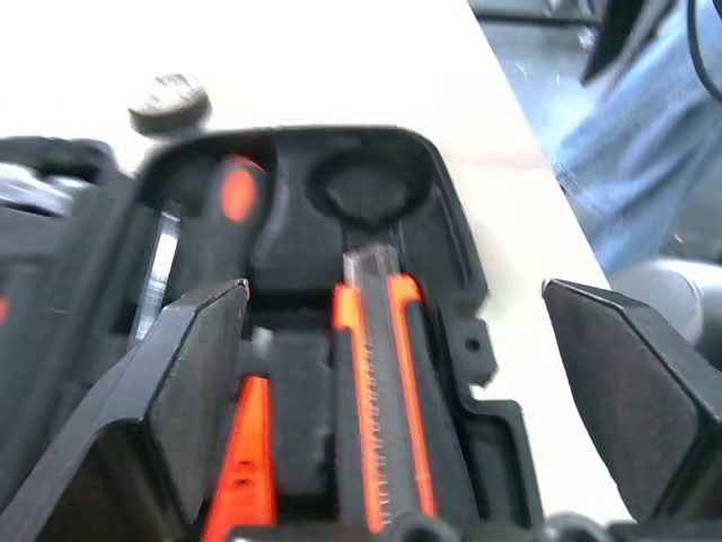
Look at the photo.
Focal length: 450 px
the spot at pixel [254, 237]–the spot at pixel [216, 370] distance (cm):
10.8
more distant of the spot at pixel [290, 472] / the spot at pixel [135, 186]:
spot at pixel [135, 186]
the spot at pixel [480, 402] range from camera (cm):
13.2
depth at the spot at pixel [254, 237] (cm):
18.3
